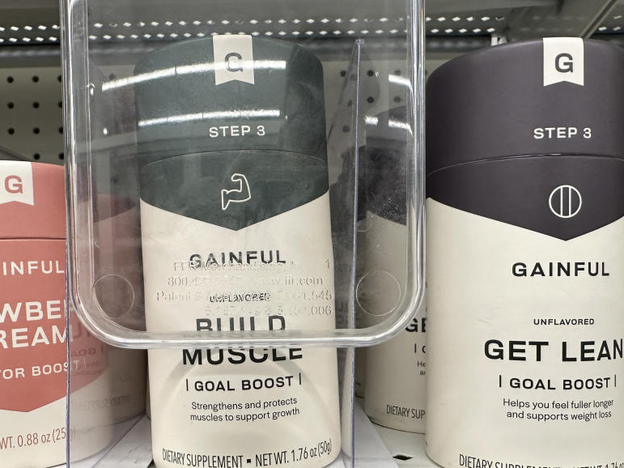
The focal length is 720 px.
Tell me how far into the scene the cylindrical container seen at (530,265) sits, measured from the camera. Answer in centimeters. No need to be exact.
23 cm

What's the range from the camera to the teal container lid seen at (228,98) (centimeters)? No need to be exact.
23 cm

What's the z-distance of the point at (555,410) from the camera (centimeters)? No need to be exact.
23 cm

